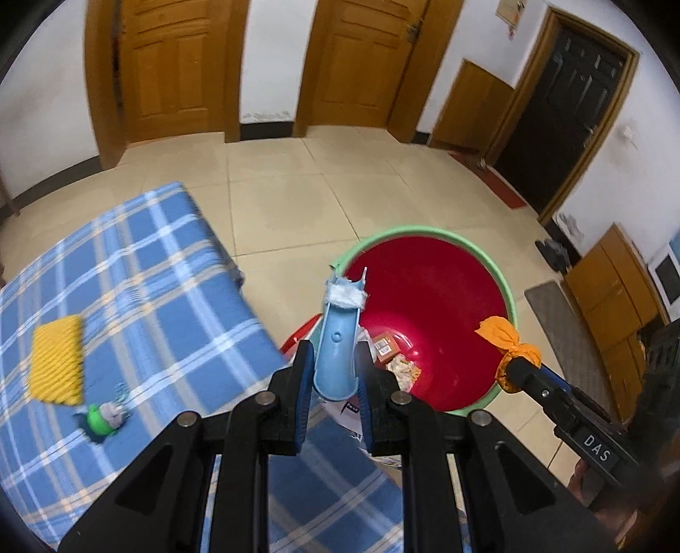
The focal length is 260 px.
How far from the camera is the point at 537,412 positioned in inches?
29.67

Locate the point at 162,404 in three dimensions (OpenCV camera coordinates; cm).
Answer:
(-12.9, 9.1, 14.6)

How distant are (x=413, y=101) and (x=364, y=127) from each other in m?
0.476

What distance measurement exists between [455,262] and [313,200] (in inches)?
37.07

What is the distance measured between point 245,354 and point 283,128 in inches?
65.65

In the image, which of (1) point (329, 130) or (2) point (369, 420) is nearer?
(2) point (369, 420)

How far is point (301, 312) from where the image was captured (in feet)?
2.734

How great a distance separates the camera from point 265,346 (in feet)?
0.629

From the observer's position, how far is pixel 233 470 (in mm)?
45

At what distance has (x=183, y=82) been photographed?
3.565ft

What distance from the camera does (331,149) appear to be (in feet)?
5.017

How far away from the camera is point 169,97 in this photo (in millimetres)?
1132

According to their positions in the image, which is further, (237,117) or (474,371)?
(237,117)

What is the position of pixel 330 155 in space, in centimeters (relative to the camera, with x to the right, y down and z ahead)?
(-4.1, -77.5, 147.7)

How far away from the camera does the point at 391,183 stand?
55.86 inches

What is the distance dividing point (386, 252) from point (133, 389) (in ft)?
1.058

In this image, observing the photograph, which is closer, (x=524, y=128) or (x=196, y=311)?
(x=196, y=311)
